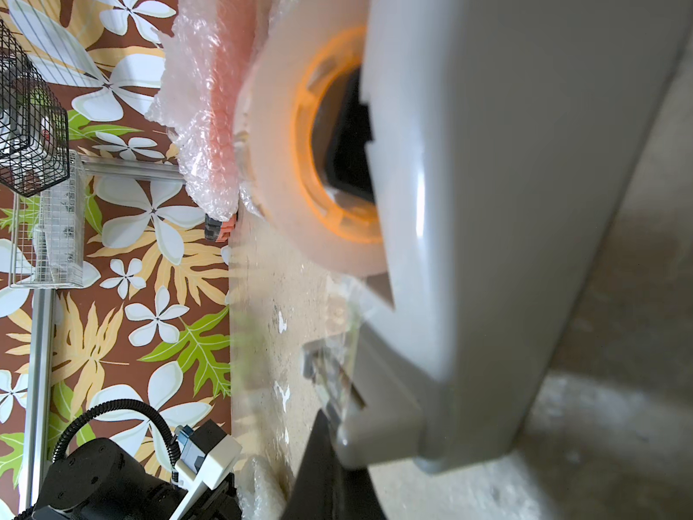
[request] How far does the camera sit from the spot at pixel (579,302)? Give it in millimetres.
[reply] 66mm.
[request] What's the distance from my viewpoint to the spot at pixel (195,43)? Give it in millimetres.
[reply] 163mm.
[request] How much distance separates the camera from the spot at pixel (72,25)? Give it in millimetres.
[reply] 358mm.
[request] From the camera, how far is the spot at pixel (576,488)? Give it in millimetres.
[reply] 67mm.
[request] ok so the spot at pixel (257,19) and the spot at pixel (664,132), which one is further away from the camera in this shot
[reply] The spot at pixel (257,19).
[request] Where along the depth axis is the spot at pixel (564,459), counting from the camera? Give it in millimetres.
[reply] 69mm.
